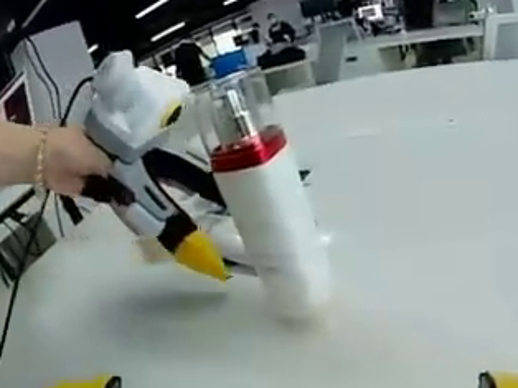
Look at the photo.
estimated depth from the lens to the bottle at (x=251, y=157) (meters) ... 0.180
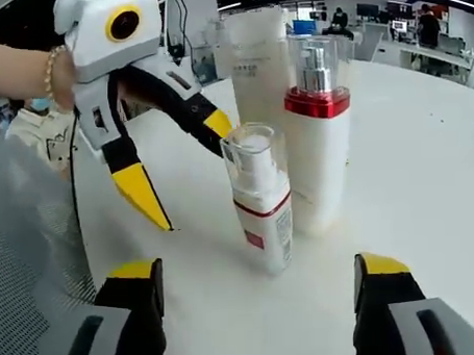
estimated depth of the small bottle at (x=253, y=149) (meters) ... 0.105
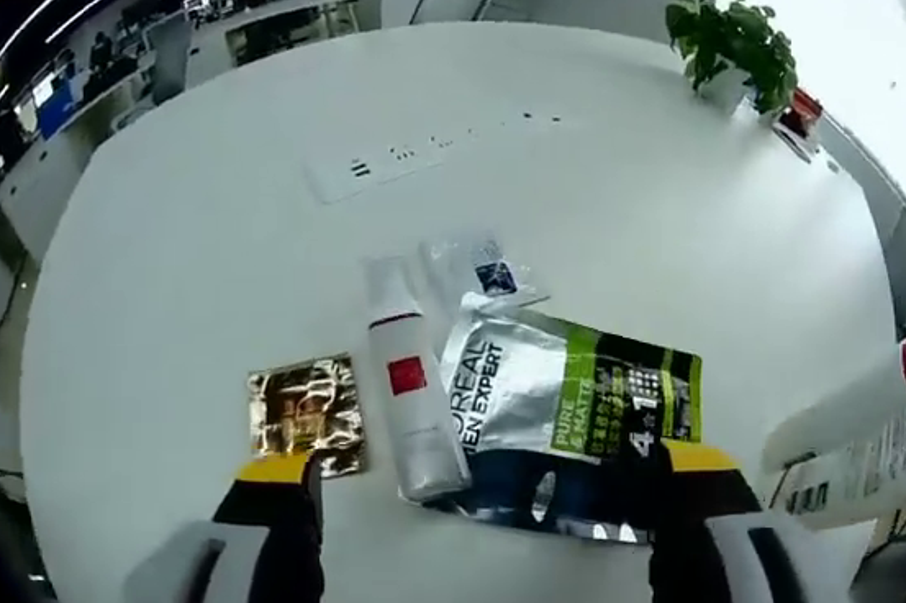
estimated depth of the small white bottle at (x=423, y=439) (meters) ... 0.131
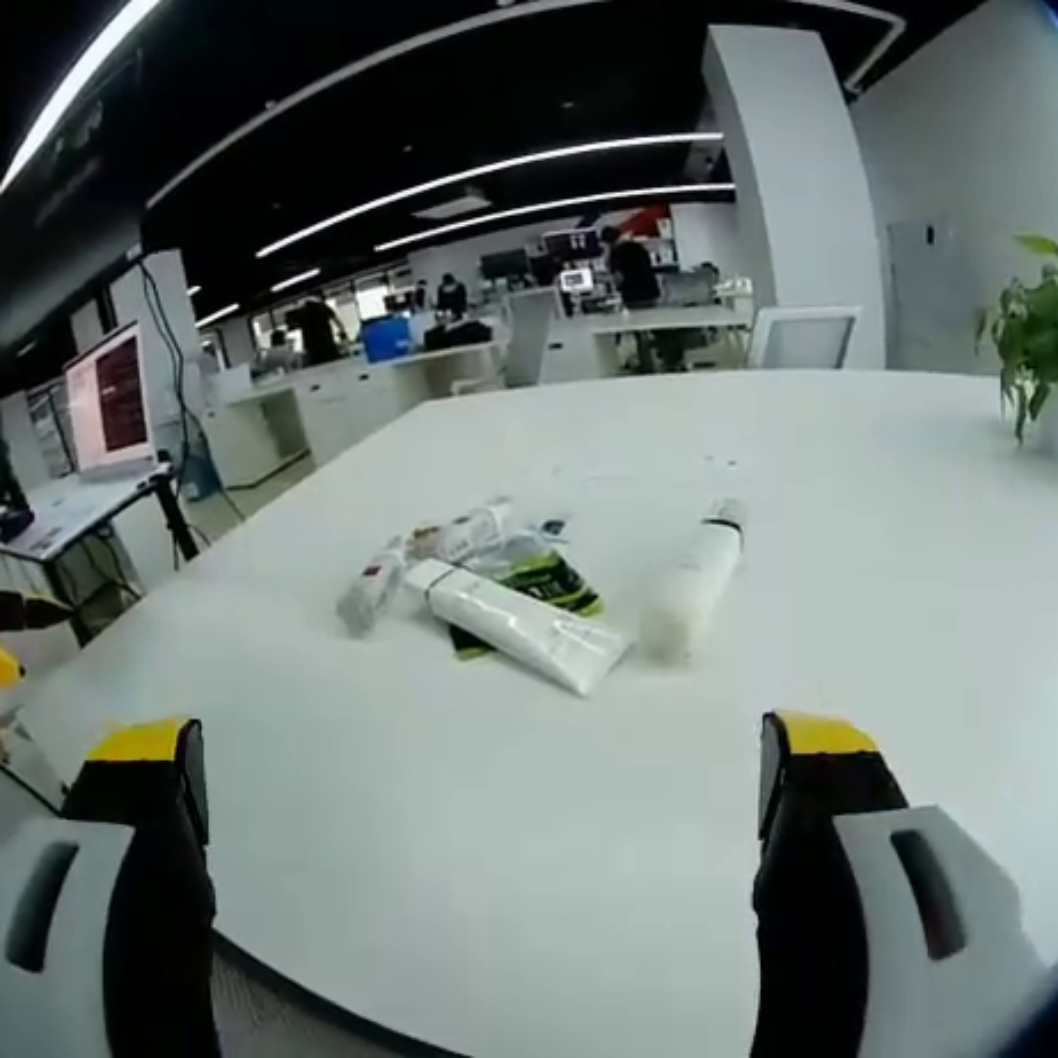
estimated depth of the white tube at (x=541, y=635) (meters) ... 0.321
